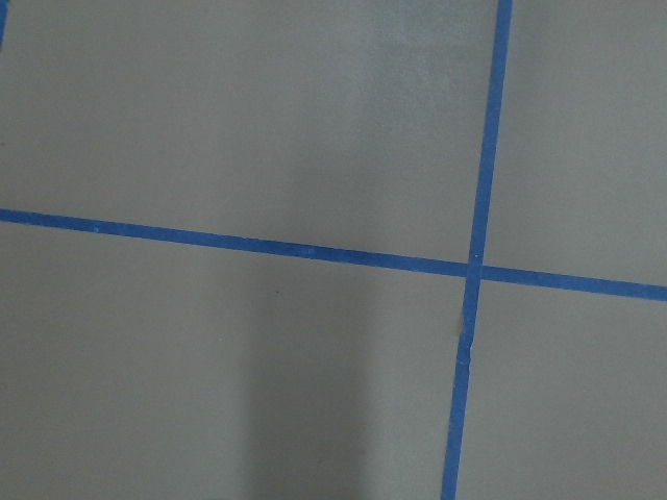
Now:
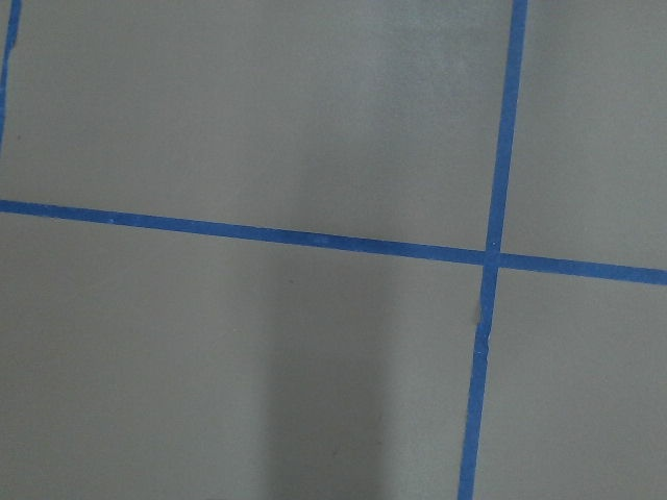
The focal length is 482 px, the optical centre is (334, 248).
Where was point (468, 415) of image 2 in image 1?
[450, 424]
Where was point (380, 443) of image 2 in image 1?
[364, 452]
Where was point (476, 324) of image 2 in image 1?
[459, 335]
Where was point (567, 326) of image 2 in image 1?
[546, 337]
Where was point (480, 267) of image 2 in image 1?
[463, 278]
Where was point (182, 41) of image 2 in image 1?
[170, 51]
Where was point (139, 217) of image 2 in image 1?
[124, 226]
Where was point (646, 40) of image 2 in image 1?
[623, 60]
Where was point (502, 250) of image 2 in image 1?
[485, 263]
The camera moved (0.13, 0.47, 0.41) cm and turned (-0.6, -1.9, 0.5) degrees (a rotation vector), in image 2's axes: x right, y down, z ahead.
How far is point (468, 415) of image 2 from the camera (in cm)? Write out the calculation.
Match in image 1: (450, 424)
Lens distortion: small
Without the rotation = (450, 424) rotated by (0.6, 1.9, -0.5) degrees = (468, 419)
Parallax in y = 419 - 415 = 4 px, too small to triangulate
Depth: about 33.6 cm
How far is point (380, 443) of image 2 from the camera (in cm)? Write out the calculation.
Match in image 1: (364, 452)
Lens distortion: small
Without the rotation = (364, 452) rotated by (0.6, 1.9, -0.5) degrees = (382, 446)
Parallax in y = 446 - 443 = 3 px, too small to triangulate
Depth: about 34.3 cm
